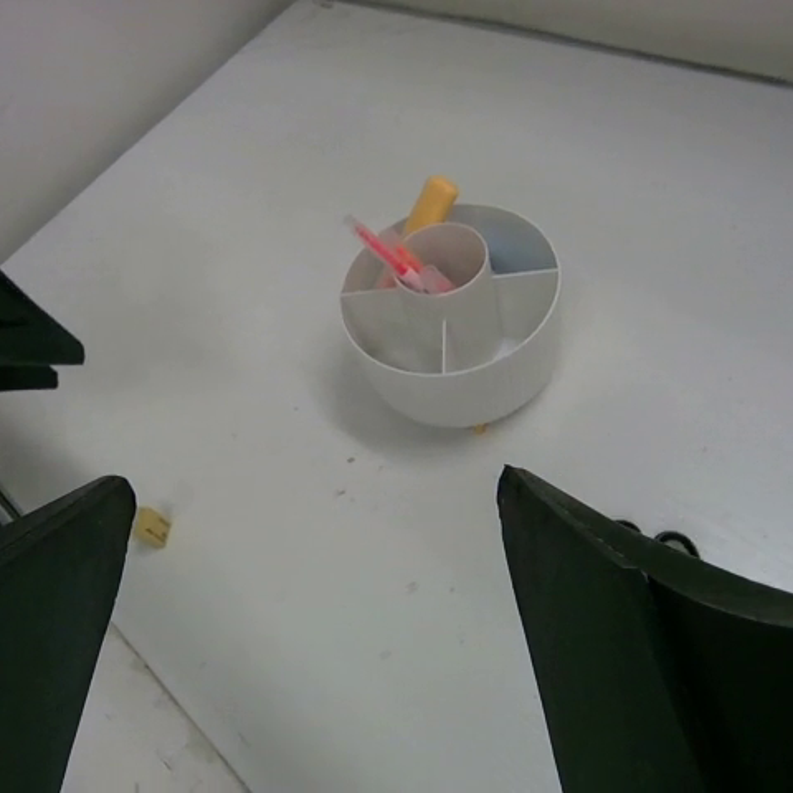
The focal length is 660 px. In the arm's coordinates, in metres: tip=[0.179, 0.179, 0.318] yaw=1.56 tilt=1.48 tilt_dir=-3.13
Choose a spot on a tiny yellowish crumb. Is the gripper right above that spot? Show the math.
Tiny yellowish crumb: at (152, 527)
Spot straight below the gripper: (474, 706)
Gap right in the picture ≈ -0.219 m
Gap up in the picture ≈ 0.131 m
Picture right, in the arm's axes = (cos(yaw), sin(yaw)) = (cos(1.56), sin(1.56)) = (0.011, 1.000)
Picture up, in the arm's axes = (-sin(yaw), cos(yaw)) = (-1.000, 0.011)
Move = gap right × picture right + gap up × picture up = -0.219 × (0.011, 1.000) + 0.131 × (-1.000, 0.011) = (-0.133, -0.218) m
New position = tip + move = (0.179, 0.179) + (-0.133, -0.218) = (0.046, -0.039) m
Distance to move = √((-0.133)² + (-0.218)²) = 0.255 m
Lined up (within 0.02 m)? 0.255 ≥ 0.02, so no
